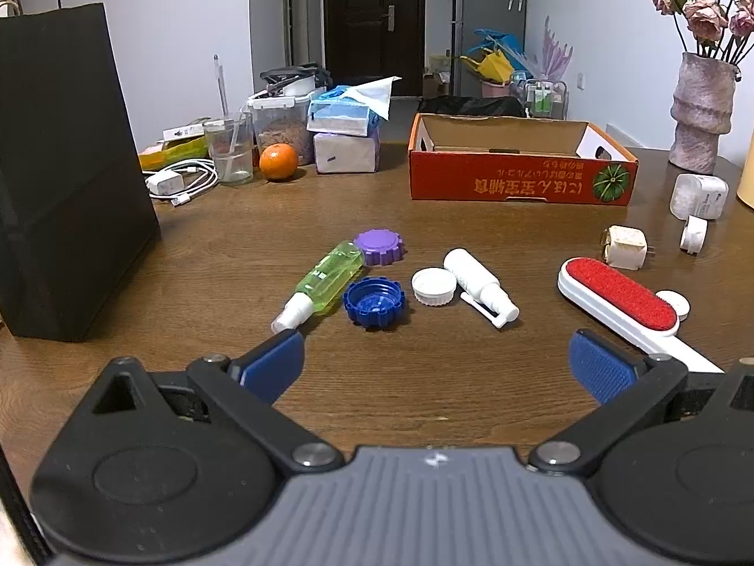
Is the gripper opening of 0.063 m wide enough to fit around the white cap at (433, 285)? Yes.
Tell me whether the orange cardboard box at (521, 180) has to head closer to the camera or farther from the camera to reach the green spray bottle at (327, 277). Closer.
To reach the green spray bottle at (327, 277), which way would the orange cardboard box at (521, 180) need to slide across the image, right or left? Left.
is the blue cap at (374, 303) farther from the camera than the orange cardboard box at (521, 180) or closer? one word please Closer.
Taking the orange cardboard box at (521, 180) as the starting point, is the white cap at (433, 285) up or down in the frame? Down.
Is the purple cap at (379, 246) less than 0.02 m in width? No.
